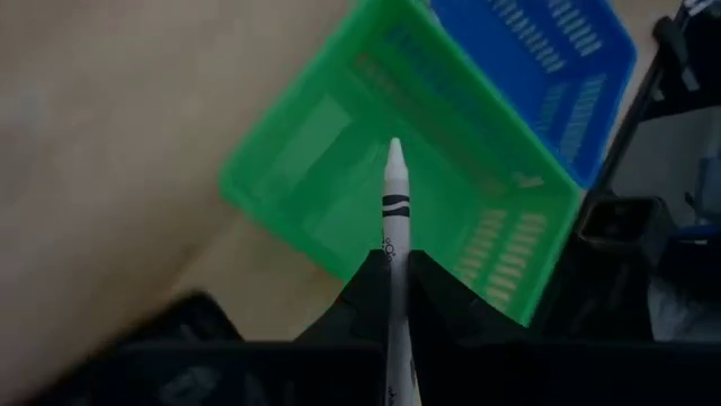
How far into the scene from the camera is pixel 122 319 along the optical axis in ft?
0.489

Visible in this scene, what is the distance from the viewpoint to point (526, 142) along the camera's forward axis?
0.601 feet

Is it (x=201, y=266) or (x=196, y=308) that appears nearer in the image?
(x=196, y=308)

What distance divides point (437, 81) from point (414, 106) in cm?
2.3

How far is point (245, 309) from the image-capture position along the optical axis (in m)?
0.171

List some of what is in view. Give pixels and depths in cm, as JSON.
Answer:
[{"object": "pale grey crayon", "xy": [394, 214], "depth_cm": 10.8}]

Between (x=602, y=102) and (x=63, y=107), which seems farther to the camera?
(x=602, y=102)

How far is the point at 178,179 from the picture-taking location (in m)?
0.161

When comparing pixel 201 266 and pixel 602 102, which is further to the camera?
pixel 602 102

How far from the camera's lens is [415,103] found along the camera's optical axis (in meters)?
0.196

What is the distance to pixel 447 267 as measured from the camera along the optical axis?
22.4 cm

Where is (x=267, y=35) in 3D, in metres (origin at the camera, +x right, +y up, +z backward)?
(-0.048, 0.086, -0.182)

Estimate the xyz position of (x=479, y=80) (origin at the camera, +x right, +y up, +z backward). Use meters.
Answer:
(0.053, 0.058, -0.167)

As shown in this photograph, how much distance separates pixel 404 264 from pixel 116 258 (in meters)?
0.124

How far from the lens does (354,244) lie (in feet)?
0.646

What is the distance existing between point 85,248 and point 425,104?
0.552 ft

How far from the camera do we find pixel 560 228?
0.633 ft

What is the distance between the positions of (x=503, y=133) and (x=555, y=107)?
0.097 metres
